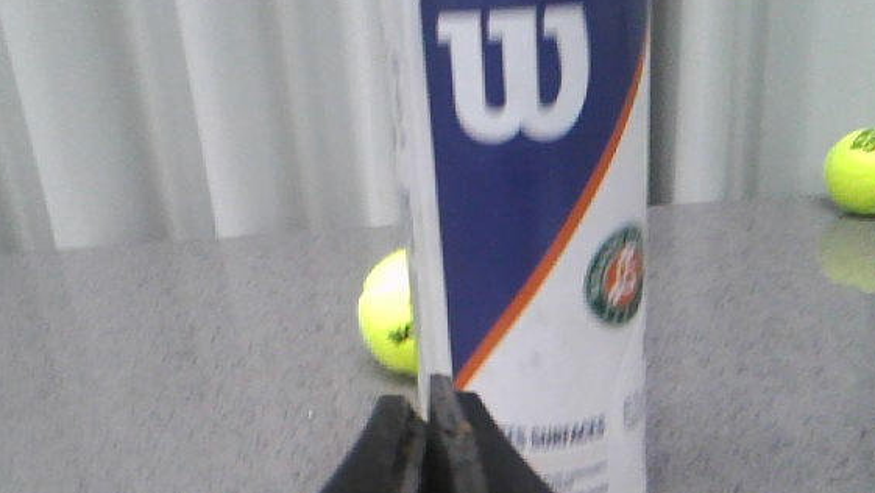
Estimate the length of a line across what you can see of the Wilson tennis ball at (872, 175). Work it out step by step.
Physical size: about 6.3 cm
Endpoints: (872, 128), (872, 214)
Apparent size = 214 - 128 = 86 px
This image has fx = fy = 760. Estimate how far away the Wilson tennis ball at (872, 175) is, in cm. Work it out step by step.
Depth = focal length * physical size / apparent size = 760 * 6.3 / 86 = 55.7 cm
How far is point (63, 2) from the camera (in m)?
0.604
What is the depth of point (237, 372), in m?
0.428
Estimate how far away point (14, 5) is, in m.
0.591
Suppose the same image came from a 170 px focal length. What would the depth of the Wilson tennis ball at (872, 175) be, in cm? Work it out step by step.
Depth = focal length * physical size / apparent size = 170 * 6.3 / 86 = 12.5 cm
